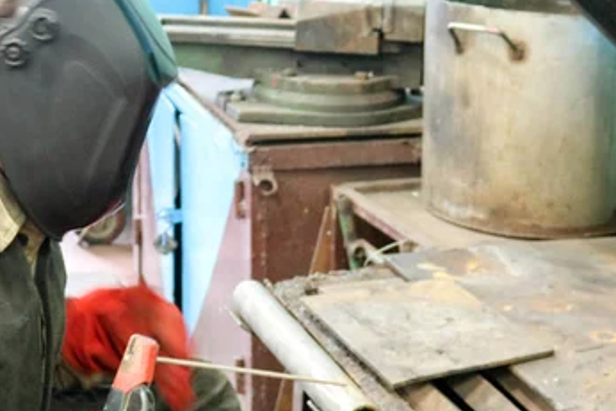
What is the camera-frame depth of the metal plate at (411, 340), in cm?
158.4
